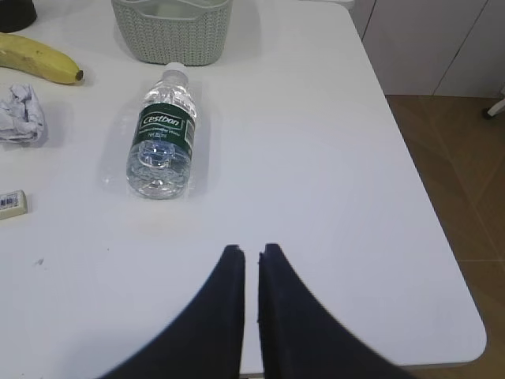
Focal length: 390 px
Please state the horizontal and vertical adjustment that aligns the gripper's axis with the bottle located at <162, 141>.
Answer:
Left: 3.1 inches and down: 2.0 inches
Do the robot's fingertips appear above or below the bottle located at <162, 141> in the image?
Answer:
Below
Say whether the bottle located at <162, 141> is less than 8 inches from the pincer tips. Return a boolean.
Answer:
False
